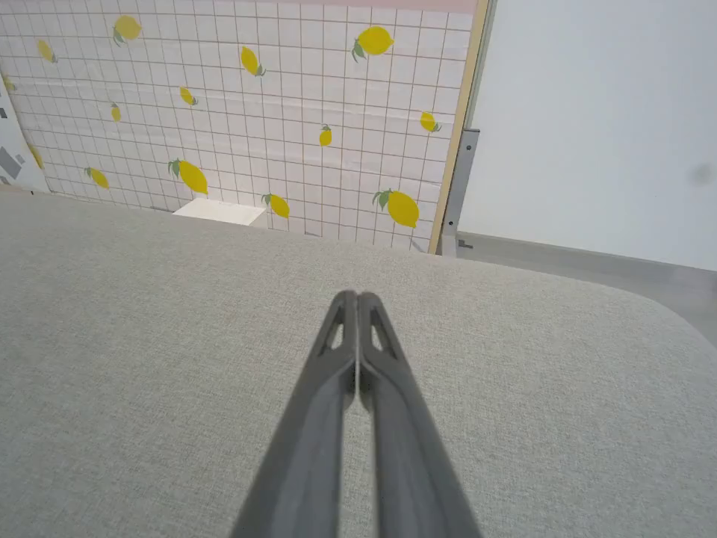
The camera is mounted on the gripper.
How much farther away does pixel (x=520, y=149) sit than pixel (x=243, y=22) in cm?
=> 19.9 centimetres
How far is pixel (x=260, y=292) from pixel (x=520, y=149) in cm?
=> 88.2 centimetres
How far off is pixel (x=260, y=292) from whoever took this picture in cm?
=> 35.2 centimetres
quick q: pixel (x=626, y=105) farther from cam than pixel (x=62, y=186)? True or false?
=> false
